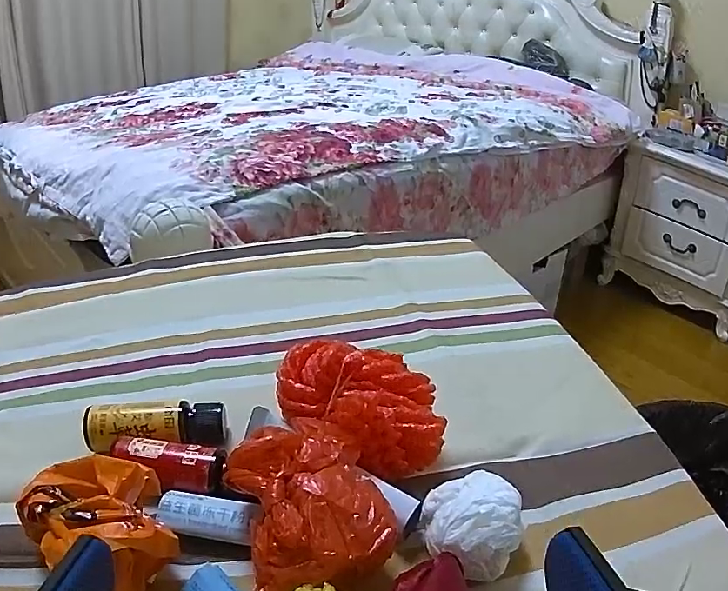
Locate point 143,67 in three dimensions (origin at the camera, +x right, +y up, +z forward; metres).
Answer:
(-1.206, 1.357, 2.677)

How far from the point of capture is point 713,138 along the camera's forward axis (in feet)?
5.276

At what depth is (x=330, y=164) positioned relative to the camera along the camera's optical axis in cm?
76.2

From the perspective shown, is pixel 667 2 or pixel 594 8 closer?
pixel 667 2

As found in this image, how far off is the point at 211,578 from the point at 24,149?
44.31 inches

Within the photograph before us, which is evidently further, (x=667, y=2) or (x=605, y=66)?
(x=605, y=66)

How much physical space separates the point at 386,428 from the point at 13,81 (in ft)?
9.275

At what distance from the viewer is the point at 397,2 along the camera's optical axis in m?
2.405

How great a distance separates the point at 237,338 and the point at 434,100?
1.169 meters

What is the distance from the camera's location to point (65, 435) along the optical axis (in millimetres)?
247

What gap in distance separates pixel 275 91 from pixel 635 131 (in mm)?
1131

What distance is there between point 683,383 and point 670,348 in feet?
0.570

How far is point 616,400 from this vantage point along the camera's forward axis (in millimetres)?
281

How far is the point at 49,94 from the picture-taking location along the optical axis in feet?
7.546

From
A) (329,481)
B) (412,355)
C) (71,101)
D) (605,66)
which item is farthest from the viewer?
(71,101)

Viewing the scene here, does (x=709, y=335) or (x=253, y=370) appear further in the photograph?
(x=709, y=335)

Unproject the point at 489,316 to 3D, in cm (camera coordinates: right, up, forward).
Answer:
(8.5, -1.3, 35.5)

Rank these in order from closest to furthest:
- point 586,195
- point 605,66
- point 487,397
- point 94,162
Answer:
point 487,397, point 94,162, point 586,195, point 605,66

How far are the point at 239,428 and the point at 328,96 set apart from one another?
1235 mm

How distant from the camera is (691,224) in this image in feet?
5.046

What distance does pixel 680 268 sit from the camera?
1.603 metres

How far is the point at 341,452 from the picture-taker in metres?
0.192

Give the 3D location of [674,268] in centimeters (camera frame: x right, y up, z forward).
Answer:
(106.5, 13.7, 162.0)
